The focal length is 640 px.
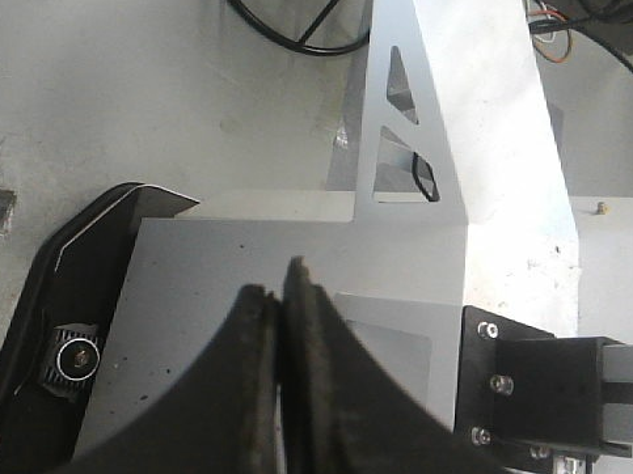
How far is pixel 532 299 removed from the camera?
50.8 centimetres

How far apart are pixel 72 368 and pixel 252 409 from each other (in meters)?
0.761

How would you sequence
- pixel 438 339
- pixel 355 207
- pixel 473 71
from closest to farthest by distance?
1. pixel 438 339
2. pixel 473 71
3. pixel 355 207

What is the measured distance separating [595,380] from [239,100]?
39.22 inches

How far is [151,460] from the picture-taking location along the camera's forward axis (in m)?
0.063

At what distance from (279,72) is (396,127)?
0.833m

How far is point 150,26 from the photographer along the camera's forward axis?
1111mm

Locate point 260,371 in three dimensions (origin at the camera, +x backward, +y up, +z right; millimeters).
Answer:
(-91, -19, -8)

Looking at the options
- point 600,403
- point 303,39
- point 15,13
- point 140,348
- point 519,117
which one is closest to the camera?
point 600,403

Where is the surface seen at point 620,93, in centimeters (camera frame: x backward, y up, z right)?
(-193.2, 42.6, 89.7)

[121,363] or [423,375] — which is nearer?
[423,375]

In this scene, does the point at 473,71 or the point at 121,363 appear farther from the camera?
the point at 121,363

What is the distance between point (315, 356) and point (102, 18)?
1.104 metres

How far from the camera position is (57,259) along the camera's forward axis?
0.850 metres

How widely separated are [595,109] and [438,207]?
1554 mm

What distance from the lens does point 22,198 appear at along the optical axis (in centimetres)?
94.6

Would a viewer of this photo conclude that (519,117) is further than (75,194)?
No

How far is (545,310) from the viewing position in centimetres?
51.4

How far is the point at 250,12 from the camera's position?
4.023 ft

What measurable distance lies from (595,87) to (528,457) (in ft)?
5.781

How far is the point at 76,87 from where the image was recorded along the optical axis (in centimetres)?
101.7

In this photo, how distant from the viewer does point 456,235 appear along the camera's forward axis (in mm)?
491

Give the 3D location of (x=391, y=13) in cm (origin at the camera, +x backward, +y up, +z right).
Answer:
(-41.6, 14.7, 4.9)
